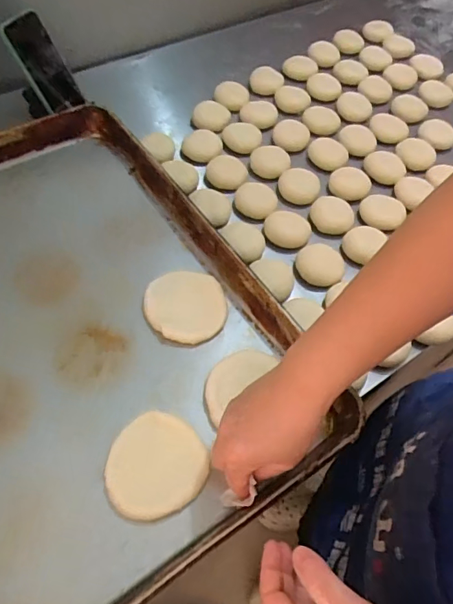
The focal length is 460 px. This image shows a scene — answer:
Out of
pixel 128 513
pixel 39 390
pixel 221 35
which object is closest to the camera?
pixel 128 513

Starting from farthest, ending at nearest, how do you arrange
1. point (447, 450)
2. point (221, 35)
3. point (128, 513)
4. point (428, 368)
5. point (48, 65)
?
1. point (221, 35)
2. point (48, 65)
3. point (428, 368)
4. point (128, 513)
5. point (447, 450)

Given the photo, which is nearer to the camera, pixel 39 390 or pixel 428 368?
pixel 39 390

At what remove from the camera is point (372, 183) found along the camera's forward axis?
74.6 centimetres

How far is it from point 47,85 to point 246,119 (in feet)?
1.115

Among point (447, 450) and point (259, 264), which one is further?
point (259, 264)

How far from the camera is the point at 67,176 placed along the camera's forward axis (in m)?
0.679

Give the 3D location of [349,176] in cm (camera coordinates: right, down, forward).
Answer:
(19.8, -20.2, 73.4)

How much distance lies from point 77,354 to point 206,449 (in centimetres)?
18.4

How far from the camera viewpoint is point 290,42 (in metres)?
1.061

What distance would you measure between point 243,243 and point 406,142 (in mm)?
371

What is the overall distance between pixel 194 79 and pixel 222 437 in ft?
2.494

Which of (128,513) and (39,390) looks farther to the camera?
(39,390)

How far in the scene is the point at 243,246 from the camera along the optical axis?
0.650m

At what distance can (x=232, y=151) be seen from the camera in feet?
2.596

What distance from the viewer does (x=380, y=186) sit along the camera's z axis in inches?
29.41

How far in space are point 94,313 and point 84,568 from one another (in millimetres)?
274

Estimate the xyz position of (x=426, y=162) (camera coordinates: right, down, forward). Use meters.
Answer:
(0.340, -0.237, 0.776)

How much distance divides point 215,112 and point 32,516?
69.3 cm

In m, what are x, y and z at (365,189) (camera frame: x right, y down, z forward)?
(0.222, -0.181, 0.730)

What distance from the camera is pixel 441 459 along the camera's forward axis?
358 millimetres

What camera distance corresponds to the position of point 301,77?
901 millimetres

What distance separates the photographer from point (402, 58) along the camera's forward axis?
95.2 cm
